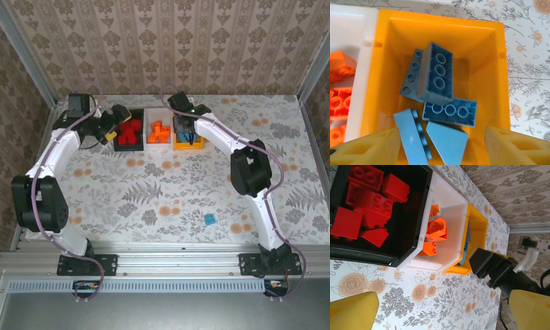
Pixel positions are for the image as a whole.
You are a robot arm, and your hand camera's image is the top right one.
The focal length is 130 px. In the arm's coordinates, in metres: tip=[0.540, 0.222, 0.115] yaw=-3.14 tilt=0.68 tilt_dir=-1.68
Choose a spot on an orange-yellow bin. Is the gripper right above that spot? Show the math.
Orange-yellow bin: pixel (481, 41)
Going straight down, the gripper lands at: (437, 126)
Gap right in the image ≈ 0.046 m
Gap up in the image ≈ 0.089 m
Image right, in the arm's axes = (cos(yaw), sin(yaw)) = (cos(-3.14), sin(-3.14)) = (-1.000, -0.002)
Image up, in the arm's axes = (-sin(yaw), cos(yaw)) = (0.002, -1.000)
Move = gap right × image right + gap up × image up = 0.046 × (-1.000, -0.002) + 0.089 × (0.002, -1.000) = (-0.046, -0.089) m
Target = tip + move = (0.540, 0.222) + (-0.046, -0.089) = (0.494, 0.133) m
Distance to move = √((-0.046)² + (-0.089)²) = 0.100 m
Lined up (within 0.02 m)? 0.100 ≥ 0.02, so no
